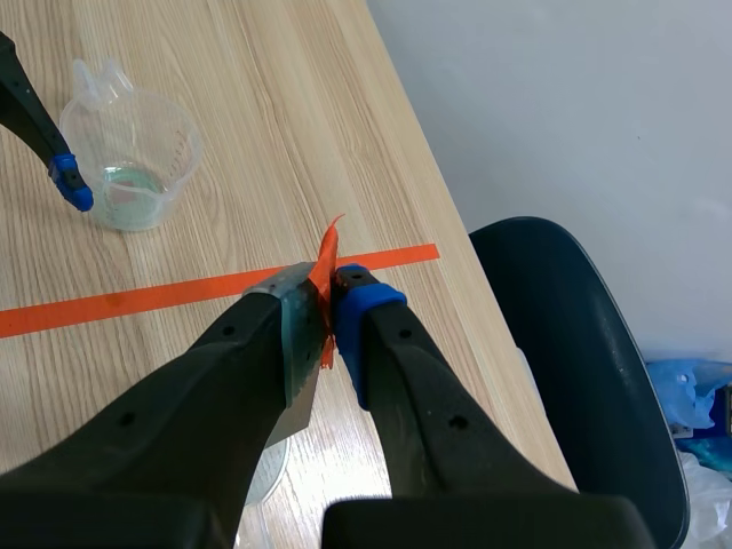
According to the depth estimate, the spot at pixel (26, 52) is 39.7cm from the camera.
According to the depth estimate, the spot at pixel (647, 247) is 122.1cm from the camera.
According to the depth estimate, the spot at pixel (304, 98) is 54.2cm from the camera.
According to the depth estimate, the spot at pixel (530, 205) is 119.8cm from the camera.
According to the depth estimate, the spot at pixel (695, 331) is 149.5cm from the camera.
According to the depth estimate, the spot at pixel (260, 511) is 34.9cm from the camera.
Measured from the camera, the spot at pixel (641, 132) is 94.7cm away.
